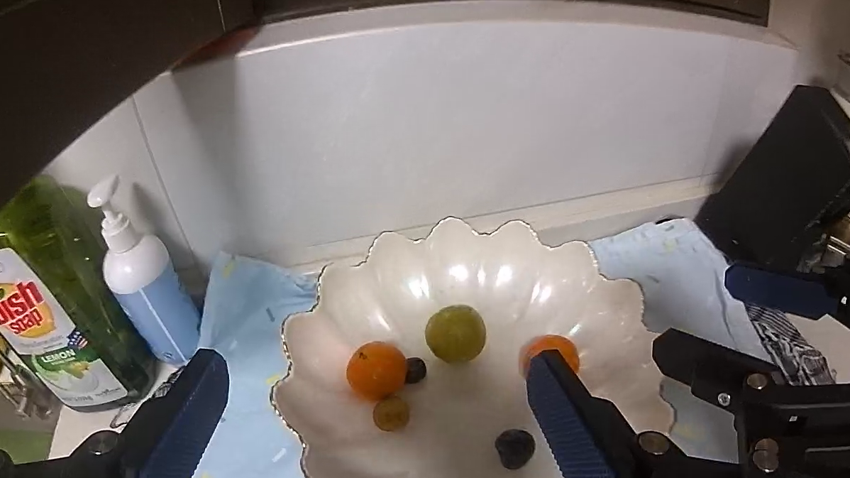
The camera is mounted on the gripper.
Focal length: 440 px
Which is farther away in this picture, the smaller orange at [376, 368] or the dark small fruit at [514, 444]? Of the smaller orange at [376, 368] and the dark small fruit at [514, 444], the more remote from the camera is the smaller orange.
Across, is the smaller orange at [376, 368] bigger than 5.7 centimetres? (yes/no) no
